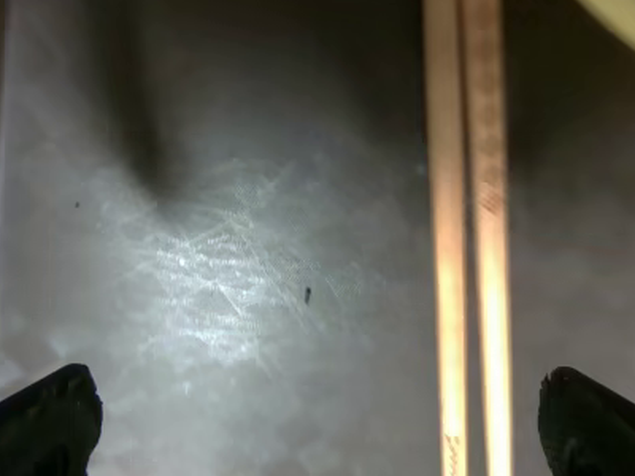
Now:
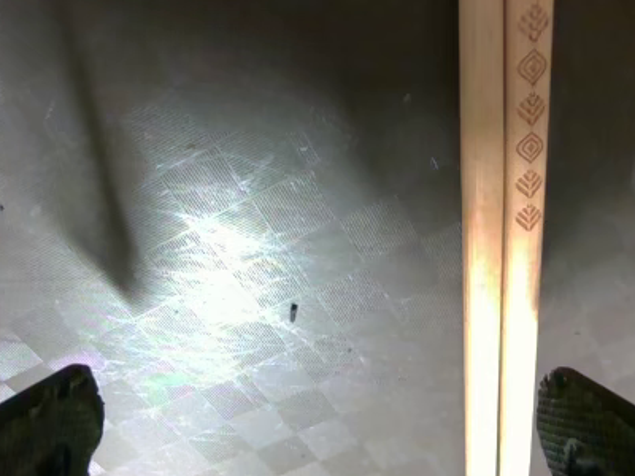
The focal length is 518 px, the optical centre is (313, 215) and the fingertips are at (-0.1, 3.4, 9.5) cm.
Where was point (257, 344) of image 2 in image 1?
[277, 324]
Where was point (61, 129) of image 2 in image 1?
[127, 141]
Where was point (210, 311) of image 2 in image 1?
[239, 294]
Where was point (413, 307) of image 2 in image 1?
[407, 292]
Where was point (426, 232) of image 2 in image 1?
[417, 225]
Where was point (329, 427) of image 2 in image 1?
[336, 404]
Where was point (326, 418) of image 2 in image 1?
[334, 395]
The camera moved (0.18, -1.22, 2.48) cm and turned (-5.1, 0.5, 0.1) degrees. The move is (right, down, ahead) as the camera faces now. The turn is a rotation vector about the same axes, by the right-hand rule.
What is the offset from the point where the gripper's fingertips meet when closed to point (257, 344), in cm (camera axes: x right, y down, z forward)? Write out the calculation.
Match in image 1: (277, 324)
Lens distortion: small
Corrected for the turn = (277, 324) rotated by (5.1, -0.5, -0.1) degrees = (273, 277)
Parallax in y = 277 - 344 = -67 px
Pixels from centre = 277 - 215 = 62 px
Depth = (focal length · move down - pixels from centre · move ahead) / parallax = (518 · (-1.22) - 62 · 2.48) / (-67) = (-631.96 - 153.76) / (-67) = -785.72 / (-67) = 11.7 cm
Right of the camera = (x - centre x) · depth / focal length = (257 - 313) · 11.7 / 518 = -1.3 cm
Down from the camera = (y - centre y) · depth / focal length = (344 - 215) · 11.7 / 518 = 2.9 cm
Offset = (right, down, depth) - fingertips = (-1.3, 2.9, 11.7) - (-0.1, 3.4, 9.5) = (-1.2, -0.5, 2.2) cm
Between the fingers? no
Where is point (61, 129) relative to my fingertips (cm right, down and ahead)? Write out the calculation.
Match in image 1: (127, 141)
Lens distortion: small
Corrected for the turn = (127, 141) rotated by (5.1, -0.5, -0.1) degrees = (119, 93)
Parallax in x = 119 - 61 = 58 px
Pixels from centre = 119 - 313 = -194 px
Depth = (focal length · move right - pixels from centre · move ahead) / parallax = (518 · 0.18 - (-194) · 2.48) / 58 = (93.24 - (-481.12)) / 58 = 574.36 / 58 = 9.9 cm
Right of the camera = (x - centre x) · depth / focal length = (61 - 313) · 9.9 / 518 = -4.8 cm
Down from the camera = (y - centre y) · depth / focal length = (129 - 215) · 9.9 / 518 = -1.6 cm
Offset = (right, down, depth) - fingertips = (-4.8, -1.6, 9.9) - (-0.1, 3.4, 9.5) = (-4.7, -5.0, 0.4) cm
Between the fingers? no
